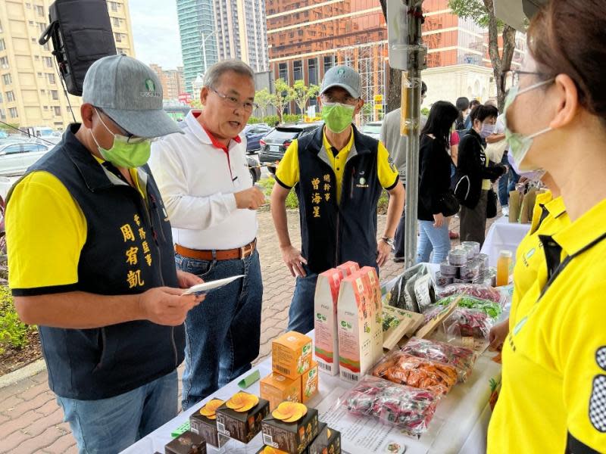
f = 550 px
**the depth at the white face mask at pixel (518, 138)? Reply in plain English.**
91.7 cm or so.

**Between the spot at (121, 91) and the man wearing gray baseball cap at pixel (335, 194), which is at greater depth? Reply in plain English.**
It would be the man wearing gray baseball cap at pixel (335, 194).

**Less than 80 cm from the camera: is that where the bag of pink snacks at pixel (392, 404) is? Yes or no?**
No

